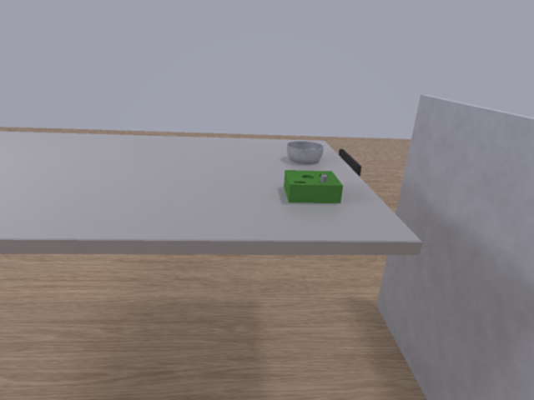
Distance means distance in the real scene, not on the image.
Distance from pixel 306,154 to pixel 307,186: 0.283 m
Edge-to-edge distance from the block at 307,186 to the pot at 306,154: 0.179 m
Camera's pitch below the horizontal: 23 deg
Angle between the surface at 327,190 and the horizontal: 90 deg
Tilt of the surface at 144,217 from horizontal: 0 deg
